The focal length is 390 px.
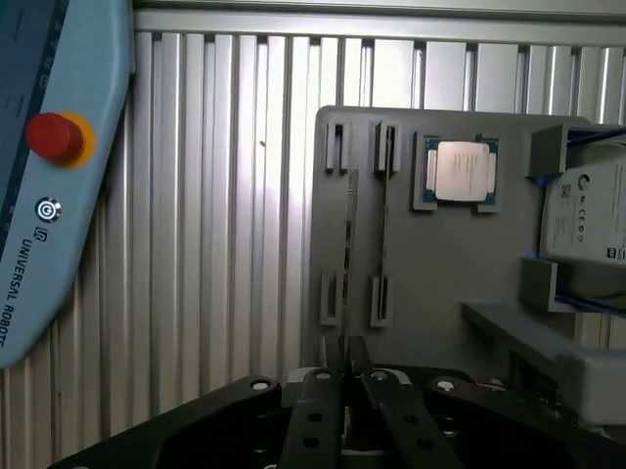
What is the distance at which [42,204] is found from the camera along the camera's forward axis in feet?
0.853

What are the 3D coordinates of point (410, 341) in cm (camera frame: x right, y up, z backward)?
(7.5, -7.9, -29.5)

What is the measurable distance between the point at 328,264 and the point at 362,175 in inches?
2.82

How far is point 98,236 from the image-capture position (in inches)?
11.80

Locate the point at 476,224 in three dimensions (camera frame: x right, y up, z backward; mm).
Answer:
(124, 11, -290)

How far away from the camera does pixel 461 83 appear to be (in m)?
0.291

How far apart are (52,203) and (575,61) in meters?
0.399

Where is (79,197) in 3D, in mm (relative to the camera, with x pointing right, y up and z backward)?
(-159, 28, -261)

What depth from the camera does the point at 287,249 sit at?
30.1 cm

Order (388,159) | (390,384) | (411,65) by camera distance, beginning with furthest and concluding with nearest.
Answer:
(411,65) → (388,159) → (390,384)

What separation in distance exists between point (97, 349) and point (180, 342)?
67mm

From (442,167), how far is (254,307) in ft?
0.578

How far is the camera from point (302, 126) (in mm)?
295

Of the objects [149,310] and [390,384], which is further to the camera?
[149,310]

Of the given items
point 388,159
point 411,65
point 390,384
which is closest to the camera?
point 390,384

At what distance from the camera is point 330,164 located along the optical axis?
26.6 centimetres

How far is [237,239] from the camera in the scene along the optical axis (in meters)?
0.300

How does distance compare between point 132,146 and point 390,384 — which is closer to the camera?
point 390,384

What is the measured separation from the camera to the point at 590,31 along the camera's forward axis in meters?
0.290

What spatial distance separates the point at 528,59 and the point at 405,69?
3.76 inches

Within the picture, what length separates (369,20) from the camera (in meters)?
0.290

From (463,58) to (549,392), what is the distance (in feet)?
0.810
